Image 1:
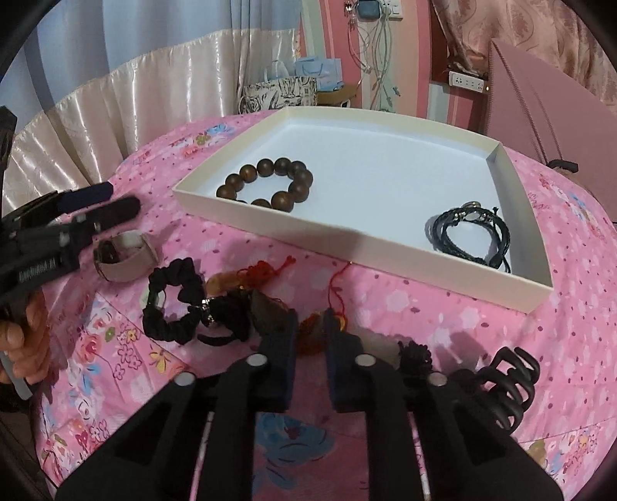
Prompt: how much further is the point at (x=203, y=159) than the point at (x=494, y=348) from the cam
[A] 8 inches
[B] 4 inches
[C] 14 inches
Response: A

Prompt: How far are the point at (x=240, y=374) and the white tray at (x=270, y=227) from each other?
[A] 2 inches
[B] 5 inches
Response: B

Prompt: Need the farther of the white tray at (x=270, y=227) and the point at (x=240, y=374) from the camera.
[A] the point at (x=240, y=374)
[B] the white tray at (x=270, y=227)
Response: B

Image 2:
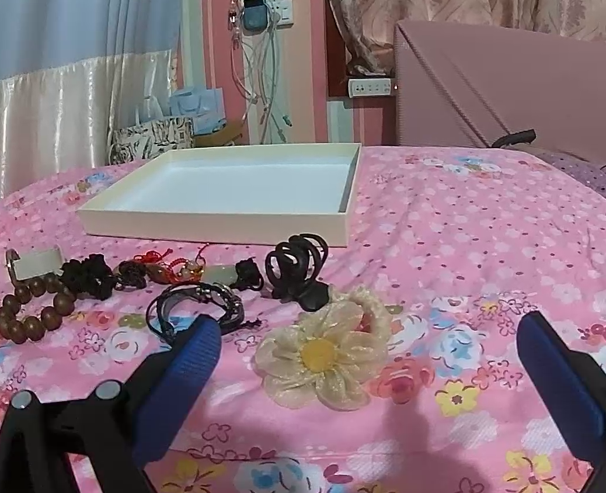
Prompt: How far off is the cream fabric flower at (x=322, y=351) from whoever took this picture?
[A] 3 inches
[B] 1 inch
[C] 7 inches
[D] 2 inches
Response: C

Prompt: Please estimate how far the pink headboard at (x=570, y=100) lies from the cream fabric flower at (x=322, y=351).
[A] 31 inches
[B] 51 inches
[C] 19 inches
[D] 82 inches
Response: B

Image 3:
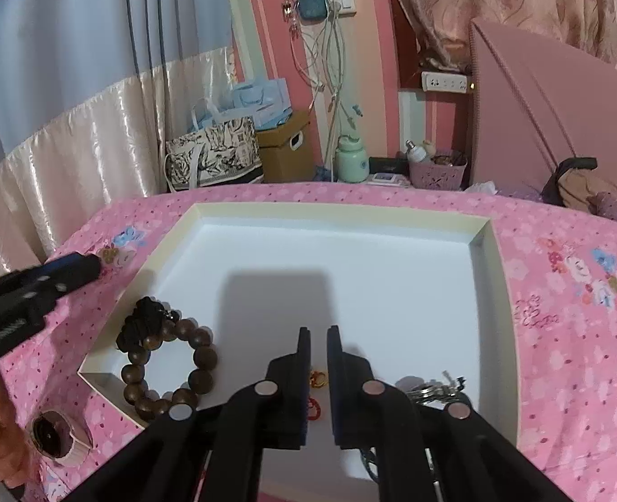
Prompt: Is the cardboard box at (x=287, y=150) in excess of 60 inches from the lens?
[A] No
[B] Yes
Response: A

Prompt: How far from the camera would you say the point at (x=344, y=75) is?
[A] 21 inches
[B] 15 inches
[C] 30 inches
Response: C

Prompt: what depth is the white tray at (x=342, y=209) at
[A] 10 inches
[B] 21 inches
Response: A

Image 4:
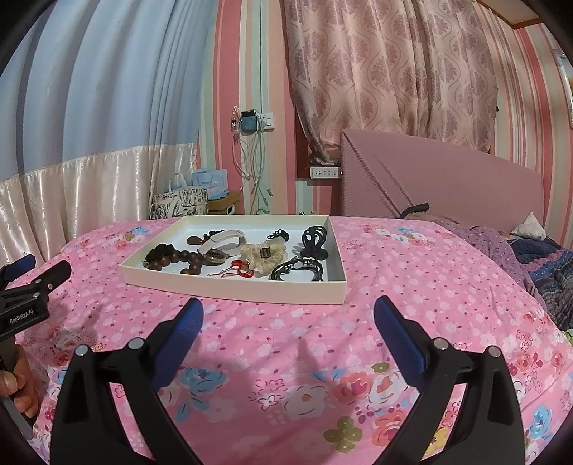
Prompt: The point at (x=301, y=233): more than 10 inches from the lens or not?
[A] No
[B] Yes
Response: B

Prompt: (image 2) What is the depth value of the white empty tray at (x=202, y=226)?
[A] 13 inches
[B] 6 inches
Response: A

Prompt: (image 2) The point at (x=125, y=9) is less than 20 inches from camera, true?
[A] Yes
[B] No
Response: B

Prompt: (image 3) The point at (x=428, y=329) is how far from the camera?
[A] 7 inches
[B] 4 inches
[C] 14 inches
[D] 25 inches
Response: A

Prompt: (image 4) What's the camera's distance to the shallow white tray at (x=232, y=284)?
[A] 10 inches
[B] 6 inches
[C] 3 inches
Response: A

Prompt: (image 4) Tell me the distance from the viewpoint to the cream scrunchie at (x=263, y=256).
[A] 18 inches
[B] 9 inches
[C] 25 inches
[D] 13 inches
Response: D

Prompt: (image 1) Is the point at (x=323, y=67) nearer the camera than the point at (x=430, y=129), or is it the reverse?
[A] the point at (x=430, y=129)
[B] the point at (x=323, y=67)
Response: A

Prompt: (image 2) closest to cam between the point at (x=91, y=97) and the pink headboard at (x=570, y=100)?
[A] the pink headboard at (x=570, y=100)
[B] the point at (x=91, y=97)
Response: B

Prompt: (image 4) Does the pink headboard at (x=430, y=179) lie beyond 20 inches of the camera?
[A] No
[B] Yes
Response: B

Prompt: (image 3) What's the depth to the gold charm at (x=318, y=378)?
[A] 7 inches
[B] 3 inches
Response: A

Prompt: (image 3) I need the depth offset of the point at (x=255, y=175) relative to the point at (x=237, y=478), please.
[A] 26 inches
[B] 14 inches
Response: A

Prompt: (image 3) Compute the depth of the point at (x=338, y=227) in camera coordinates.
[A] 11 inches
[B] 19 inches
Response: A

